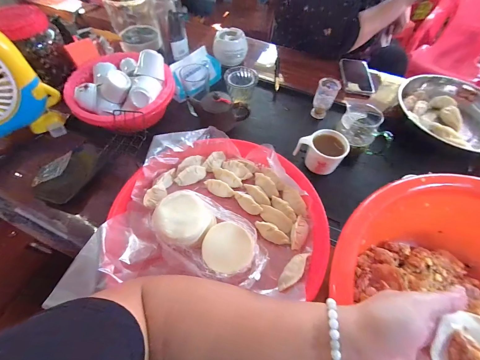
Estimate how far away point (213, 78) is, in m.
0.600
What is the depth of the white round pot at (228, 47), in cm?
68.7
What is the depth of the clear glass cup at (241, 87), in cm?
60.7
